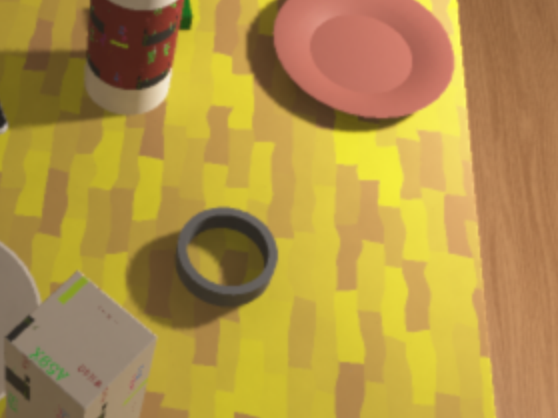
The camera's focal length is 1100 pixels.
Looking at this photo, what's the depth of the spot at pixel x=425, y=17 in m? Format: JSON
=> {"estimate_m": 1.23}
Which is the closer of the two, the spot at pixel x=491, y=115 or the spot at pixel x=377, y=47? Format: JSON
=> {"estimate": "spot at pixel x=377, y=47"}
How far from the camera would you say the spot at pixel x=477, y=55 is in m? Format: JSON
=> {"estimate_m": 2.19}
Please determine whether the spot at pixel x=173, y=139 is closer to the camera than the spot at pixel x=131, y=391. Format: JSON
=> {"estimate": false}
quick q: the spot at pixel x=95, y=97 under 2.2 m from the cam? Format: JSON
=> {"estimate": true}
Between the spot at pixel x=377, y=47 and the spot at pixel x=425, y=17, what's the distance in m? Format: JSON
=> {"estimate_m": 0.07}
